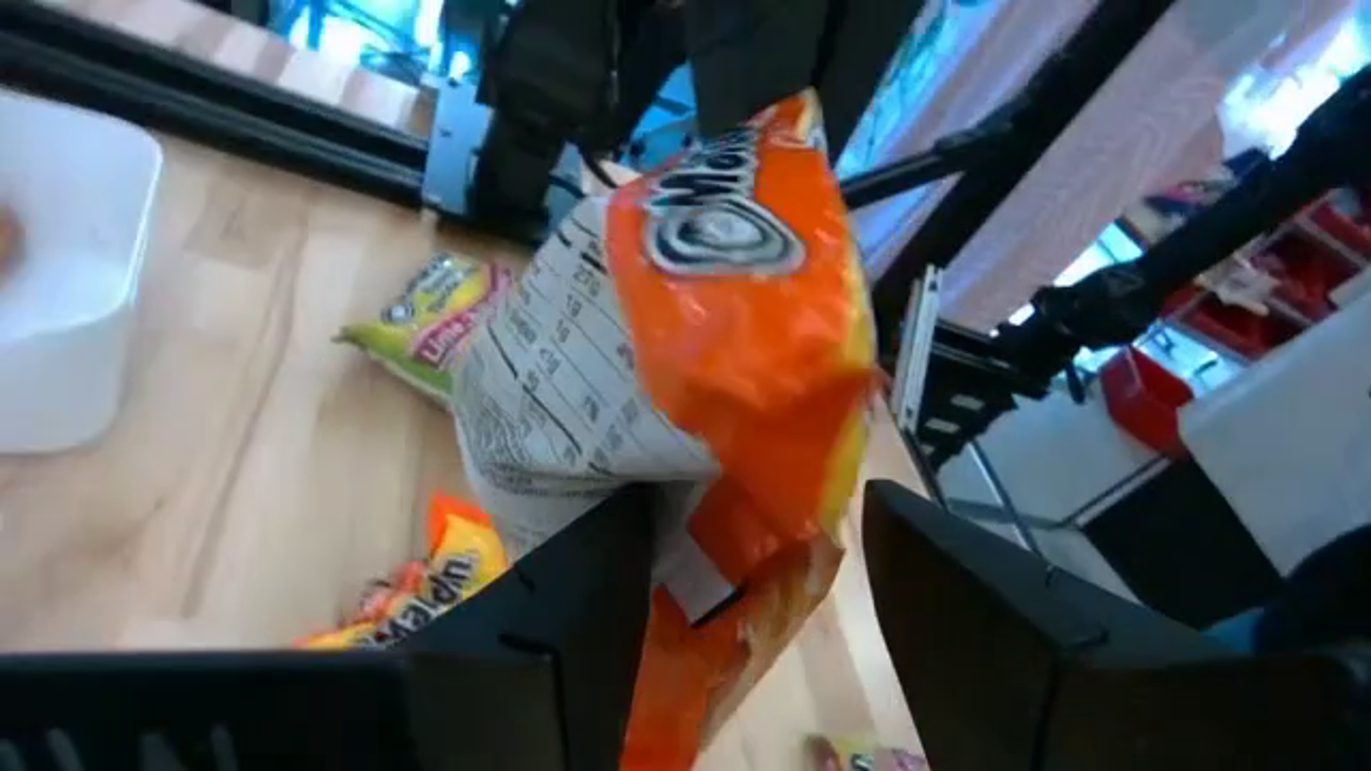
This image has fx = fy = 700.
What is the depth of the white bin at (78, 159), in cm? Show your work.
Actual size ≈ 14.9 cm
Edges: (81, 110), (81, 444)
Size in the image = 444 - 110 = 334 px
Depth = focal length · actual size / size in the image = 700 · 14.9 / 334 = 31.2 cm
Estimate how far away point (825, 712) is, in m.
0.384
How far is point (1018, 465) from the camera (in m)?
2.765
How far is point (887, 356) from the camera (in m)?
0.713
